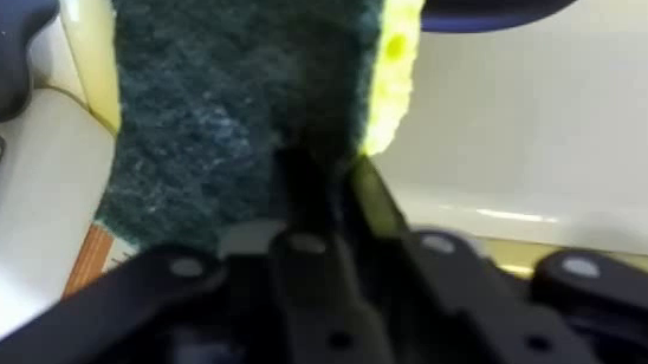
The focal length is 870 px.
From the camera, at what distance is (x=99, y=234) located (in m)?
0.46

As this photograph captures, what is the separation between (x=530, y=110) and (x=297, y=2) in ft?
1.36

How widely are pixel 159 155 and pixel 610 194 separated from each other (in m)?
0.39

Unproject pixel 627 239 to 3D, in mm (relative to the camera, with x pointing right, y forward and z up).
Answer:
(162, 518, -30)

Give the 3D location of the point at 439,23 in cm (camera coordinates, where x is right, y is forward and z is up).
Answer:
(4.0, 31.9, 5.7)

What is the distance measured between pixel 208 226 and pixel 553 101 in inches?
15.88

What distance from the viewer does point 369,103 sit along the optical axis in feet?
0.50

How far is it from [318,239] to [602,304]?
0.124ft

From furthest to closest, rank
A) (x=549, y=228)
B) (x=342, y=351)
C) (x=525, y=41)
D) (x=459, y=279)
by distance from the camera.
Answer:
(x=525, y=41), (x=549, y=228), (x=459, y=279), (x=342, y=351)

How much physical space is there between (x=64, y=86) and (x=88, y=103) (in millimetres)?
17

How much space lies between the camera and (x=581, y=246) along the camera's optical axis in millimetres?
523

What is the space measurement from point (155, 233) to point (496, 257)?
36.4cm

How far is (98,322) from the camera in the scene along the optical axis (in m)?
0.10

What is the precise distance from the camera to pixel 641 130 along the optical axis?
0.54 metres

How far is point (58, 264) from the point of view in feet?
1.38

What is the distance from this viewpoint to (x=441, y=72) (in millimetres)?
549

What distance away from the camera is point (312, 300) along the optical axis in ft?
0.36

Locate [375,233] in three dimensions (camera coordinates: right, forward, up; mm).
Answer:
(8, 141, -8)

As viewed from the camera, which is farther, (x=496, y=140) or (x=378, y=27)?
(x=496, y=140)

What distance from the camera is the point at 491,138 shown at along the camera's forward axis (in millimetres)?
530

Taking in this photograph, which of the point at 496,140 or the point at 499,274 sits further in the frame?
the point at 496,140

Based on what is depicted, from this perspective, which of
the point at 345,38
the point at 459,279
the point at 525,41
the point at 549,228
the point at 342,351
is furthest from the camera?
the point at 525,41

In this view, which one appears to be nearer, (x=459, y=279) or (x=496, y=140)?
(x=459, y=279)
